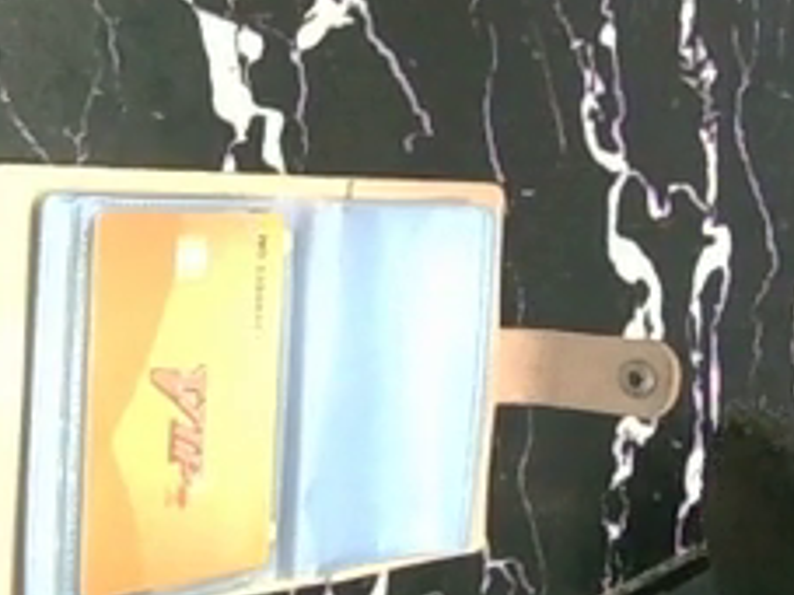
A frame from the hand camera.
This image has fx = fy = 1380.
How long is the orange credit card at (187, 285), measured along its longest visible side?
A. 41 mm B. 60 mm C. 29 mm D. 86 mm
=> D
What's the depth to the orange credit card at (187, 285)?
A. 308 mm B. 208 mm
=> A
